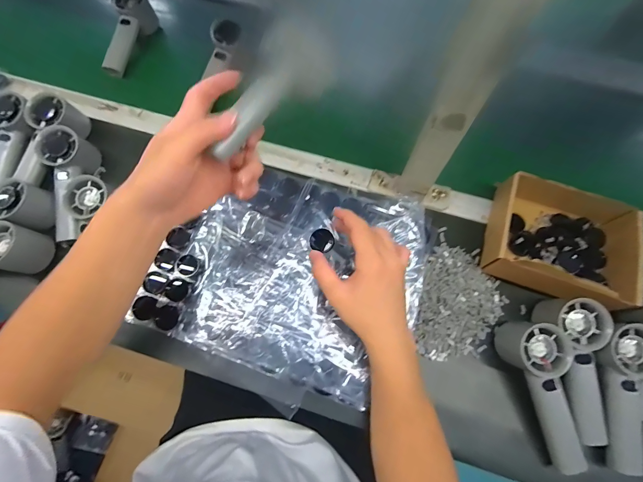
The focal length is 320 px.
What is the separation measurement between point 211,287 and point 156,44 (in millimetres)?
503

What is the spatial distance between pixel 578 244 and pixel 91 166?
2.267ft

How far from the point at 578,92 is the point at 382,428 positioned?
0.936 m

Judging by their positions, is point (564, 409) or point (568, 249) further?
point (568, 249)

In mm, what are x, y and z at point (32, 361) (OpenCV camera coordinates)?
(-265, 111, 289)

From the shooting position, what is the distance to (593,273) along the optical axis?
41.7cm

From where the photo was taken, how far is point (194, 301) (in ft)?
1.312

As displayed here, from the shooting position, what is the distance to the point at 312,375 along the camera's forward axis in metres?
0.378

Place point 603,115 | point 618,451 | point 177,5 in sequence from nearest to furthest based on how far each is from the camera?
point 618,451 → point 177,5 → point 603,115

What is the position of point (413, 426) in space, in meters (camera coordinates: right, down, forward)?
(0.097, 0.195, 0.331)

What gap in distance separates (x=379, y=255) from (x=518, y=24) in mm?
914

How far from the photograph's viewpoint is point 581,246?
43.4 cm

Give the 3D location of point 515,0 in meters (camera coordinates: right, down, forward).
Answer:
(0.521, -0.645, 0.845)

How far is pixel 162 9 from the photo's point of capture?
0.604 metres

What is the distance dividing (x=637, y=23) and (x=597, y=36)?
6.8 centimetres

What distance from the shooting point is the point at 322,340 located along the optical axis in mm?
391

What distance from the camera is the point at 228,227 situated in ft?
1.422

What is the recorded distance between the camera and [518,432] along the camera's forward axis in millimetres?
367

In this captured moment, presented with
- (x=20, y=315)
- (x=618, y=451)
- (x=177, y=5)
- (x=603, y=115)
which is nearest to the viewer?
(x=20, y=315)

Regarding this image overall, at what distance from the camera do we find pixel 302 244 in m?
0.426

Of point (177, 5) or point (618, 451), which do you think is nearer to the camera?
point (618, 451)

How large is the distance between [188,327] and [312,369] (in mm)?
163
